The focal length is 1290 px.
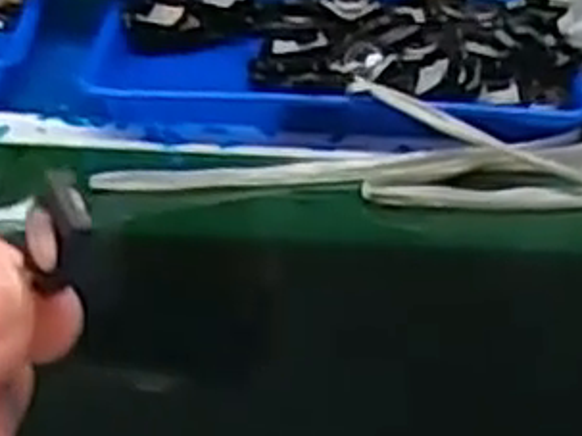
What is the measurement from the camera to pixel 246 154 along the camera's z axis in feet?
2.48

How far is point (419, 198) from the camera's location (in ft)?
2.38

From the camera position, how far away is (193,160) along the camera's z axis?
0.75 metres

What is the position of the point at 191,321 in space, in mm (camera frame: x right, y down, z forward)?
(-83, 87, 1086)

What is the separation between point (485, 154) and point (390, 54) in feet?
0.34

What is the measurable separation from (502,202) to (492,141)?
0.124 ft

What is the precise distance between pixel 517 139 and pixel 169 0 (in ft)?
0.98

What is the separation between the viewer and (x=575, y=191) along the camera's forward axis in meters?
0.75

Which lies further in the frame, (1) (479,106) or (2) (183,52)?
(2) (183,52)

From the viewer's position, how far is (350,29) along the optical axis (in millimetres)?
847

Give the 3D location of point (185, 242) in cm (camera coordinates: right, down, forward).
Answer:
(-8.7, 2.1, 107.1)

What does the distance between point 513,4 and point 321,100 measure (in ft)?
0.70

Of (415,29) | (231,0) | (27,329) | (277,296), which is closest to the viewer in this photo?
(27,329)

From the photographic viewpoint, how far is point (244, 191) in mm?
743

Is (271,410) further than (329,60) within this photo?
Yes

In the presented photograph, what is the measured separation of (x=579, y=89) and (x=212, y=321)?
407mm

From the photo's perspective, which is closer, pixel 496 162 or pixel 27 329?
pixel 27 329

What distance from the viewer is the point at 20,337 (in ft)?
0.47

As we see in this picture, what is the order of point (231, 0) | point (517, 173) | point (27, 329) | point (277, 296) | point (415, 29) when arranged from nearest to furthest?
1. point (27, 329)
2. point (517, 173)
3. point (415, 29)
4. point (231, 0)
5. point (277, 296)

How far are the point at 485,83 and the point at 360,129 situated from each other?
0.09 m

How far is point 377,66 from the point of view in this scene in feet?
2.64

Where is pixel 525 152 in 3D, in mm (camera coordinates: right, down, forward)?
(138, -38, 749)

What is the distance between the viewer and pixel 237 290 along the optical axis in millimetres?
1094
